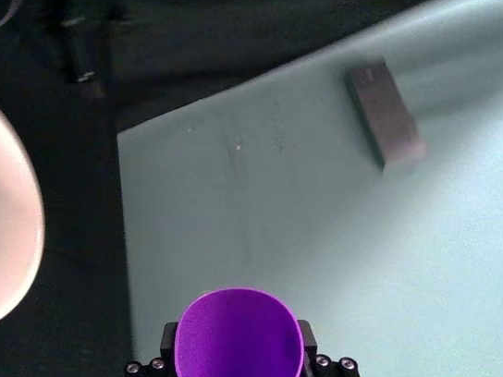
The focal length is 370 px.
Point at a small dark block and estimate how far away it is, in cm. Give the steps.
Position in the image: (384, 114)
Endpoints: (363, 123), (405, 105)
Apparent span = sqrt((405 - 363)^2 + (123 - 105)^2) = 46 px
Physical span: about 9.4 cm
Depth = focal length * physical span / apparent span = 370 * 9.4 / 46 = 75.6 cm
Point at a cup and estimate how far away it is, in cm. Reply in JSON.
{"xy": [238, 351], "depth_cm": 16.9}
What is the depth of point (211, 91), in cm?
84.3
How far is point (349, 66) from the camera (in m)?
0.878
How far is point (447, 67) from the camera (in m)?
0.816
